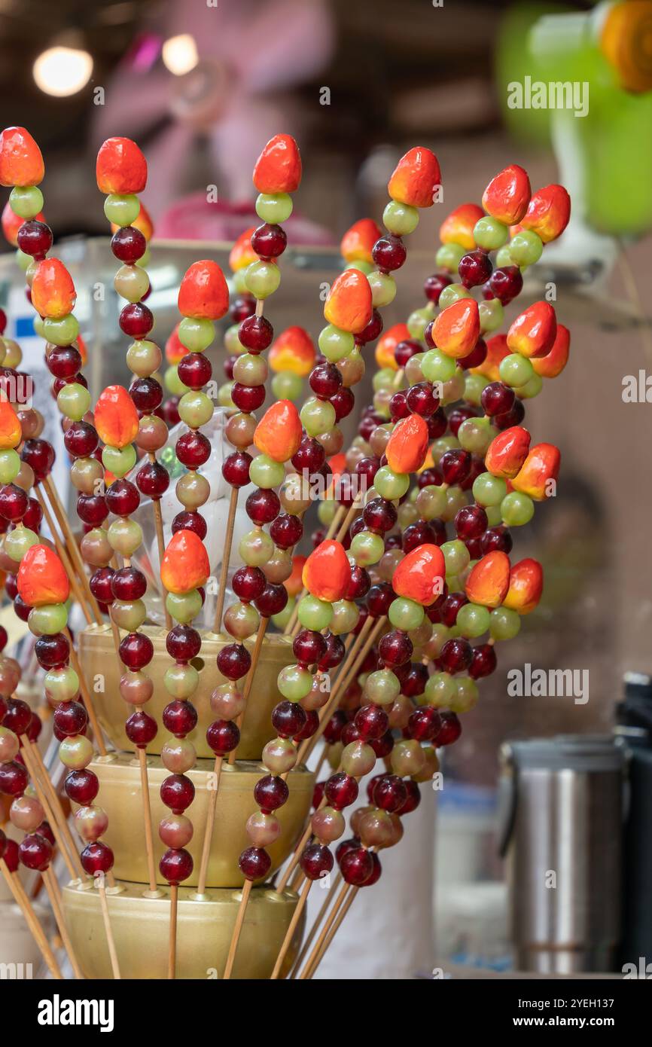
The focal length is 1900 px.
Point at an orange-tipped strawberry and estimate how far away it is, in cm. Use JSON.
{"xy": [184, 563], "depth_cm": 102.9}
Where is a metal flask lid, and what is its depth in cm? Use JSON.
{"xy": [552, 762], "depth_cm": 175.3}
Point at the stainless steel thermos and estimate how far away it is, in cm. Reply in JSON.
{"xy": [564, 850], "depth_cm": 173.5}
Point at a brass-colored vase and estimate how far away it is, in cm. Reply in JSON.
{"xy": [192, 933], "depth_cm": 107.6}
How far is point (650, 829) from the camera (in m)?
1.716
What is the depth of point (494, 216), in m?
1.082
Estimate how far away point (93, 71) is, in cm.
215.9
